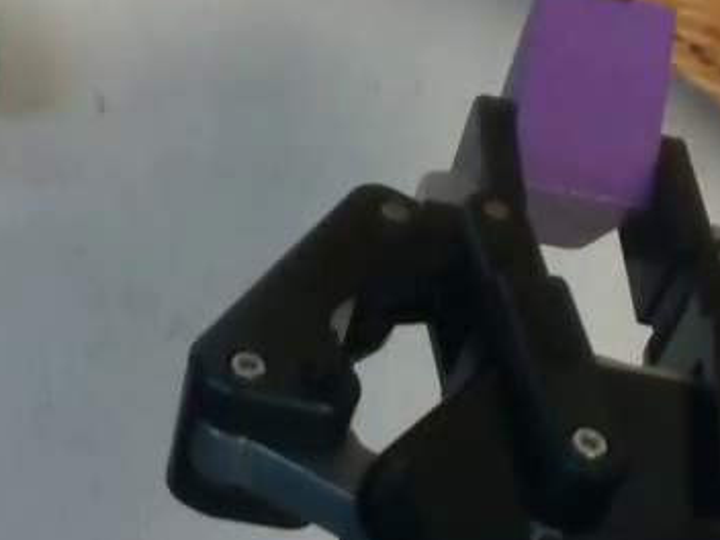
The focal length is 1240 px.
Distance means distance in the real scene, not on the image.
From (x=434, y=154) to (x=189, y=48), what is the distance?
83 mm

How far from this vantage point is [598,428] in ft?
0.46

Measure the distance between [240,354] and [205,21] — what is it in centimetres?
23.6

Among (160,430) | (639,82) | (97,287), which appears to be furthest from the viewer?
(160,430)

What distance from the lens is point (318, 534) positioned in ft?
1.59

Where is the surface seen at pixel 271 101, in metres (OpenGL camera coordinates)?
(-0.027, 0.052, -0.389)

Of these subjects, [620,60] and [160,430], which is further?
[160,430]

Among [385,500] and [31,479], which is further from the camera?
[31,479]

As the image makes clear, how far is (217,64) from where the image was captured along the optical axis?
0.38 metres

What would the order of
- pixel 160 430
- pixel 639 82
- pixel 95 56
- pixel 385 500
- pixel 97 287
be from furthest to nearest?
pixel 160 430
pixel 97 287
pixel 95 56
pixel 639 82
pixel 385 500

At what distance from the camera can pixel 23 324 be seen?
0.42 metres

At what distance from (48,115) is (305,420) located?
260 millimetres

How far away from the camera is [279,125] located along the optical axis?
39.3 centimetres

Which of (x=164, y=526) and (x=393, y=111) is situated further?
(x=164, y=526)

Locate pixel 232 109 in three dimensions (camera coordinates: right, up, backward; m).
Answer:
(-0.039, 0.049, -0.390)

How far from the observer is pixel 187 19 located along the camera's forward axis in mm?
375

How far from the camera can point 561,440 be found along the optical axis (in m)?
0.14

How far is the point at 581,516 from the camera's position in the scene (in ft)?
0.44

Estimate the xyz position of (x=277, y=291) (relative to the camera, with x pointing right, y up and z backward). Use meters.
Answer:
(-0.011, -0.003, -0.170)

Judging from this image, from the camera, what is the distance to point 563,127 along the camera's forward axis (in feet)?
0.72

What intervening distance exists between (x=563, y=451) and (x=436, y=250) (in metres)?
0.06

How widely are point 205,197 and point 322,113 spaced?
0.05 meters

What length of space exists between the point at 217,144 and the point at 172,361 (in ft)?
0.28
